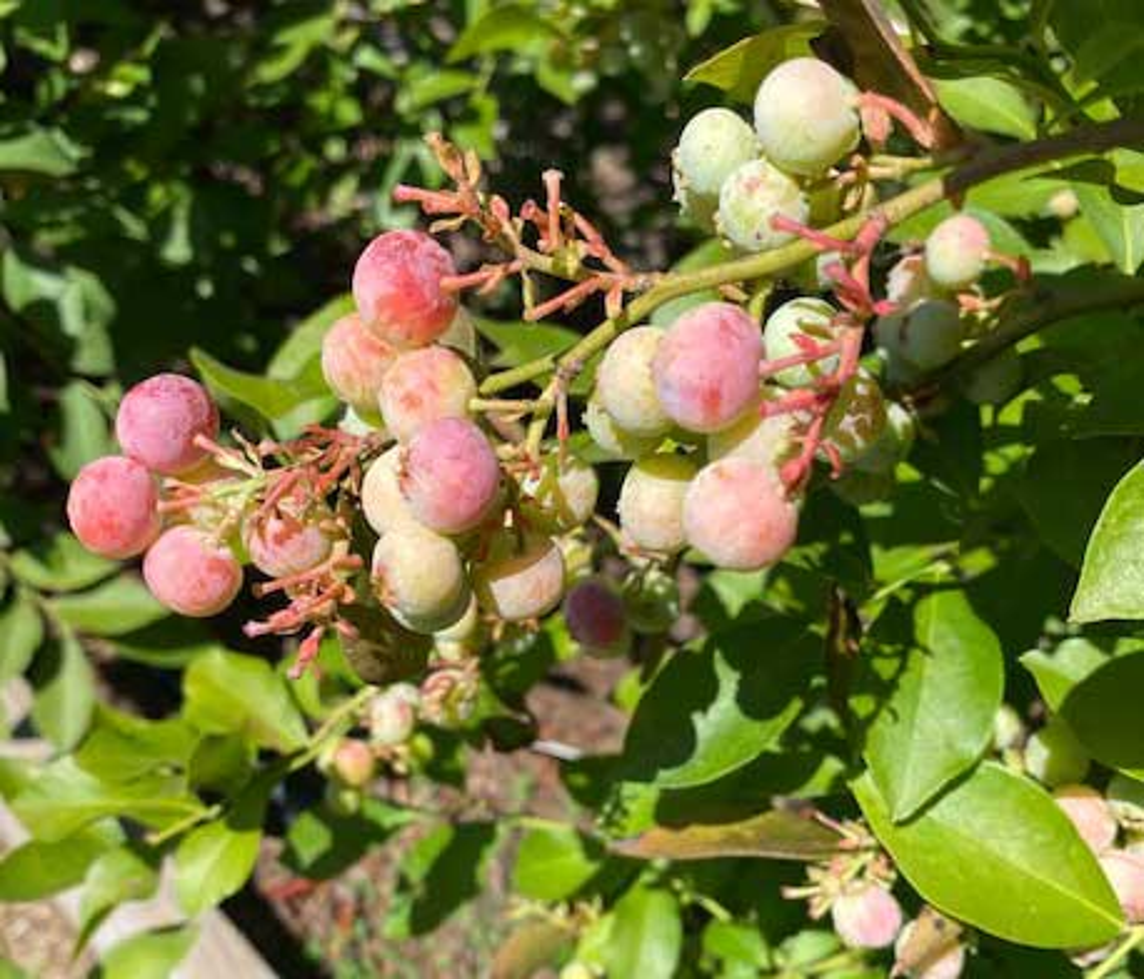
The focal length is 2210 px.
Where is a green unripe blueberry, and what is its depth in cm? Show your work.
Pixel: (805, 116)
Edge pixels: (798, 58), (815, 176)
Size in the image = sqrt((815 - 798)^2 + (176 - 58)^2) = 119 px
Real size: about 1.3 cm
Depth = focal length * real size / size in the image = 2210 * 1.3 / 119 = 24.1 cm
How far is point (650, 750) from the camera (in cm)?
31.0
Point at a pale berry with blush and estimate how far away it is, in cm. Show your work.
Pixel: (708, 368)
Edge pixels: (688, 428), (728, 303)
Size in the image = sqrt((728 - 688)^2 + (428 - 303)^2) = 131 px
Real size: about 1.3 cm
Depth = focal length * real size / size in the image = 2210 * 1.3 / 131 = 21.9 cm
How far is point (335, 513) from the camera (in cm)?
25.0
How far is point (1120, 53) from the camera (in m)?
0.244
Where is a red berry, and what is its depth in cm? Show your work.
Pixel: (405, 288)
Edge pixels: (393, 233), (418, 345)
Size in the image = sqrt((418 - 393)^2 + (345 - 233)^2) = 115 px
Real size: about 1.2 cm
Depth = focal length * real size / size in the image = 2210 * 1.2 / 115 = 23.1 cm
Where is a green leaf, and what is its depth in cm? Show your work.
Pixel: (1000, 860)
Edge pixels: (853, 785), (1122, 922)
Size in the image = sqrt((1122 - 853)^2 + (922 - 785)^2) = 302 px
Real size: about 4.0 cm
Depth = focal length * real size / size in the image = 2210 * 4.0 / 302 = 29.3 cm
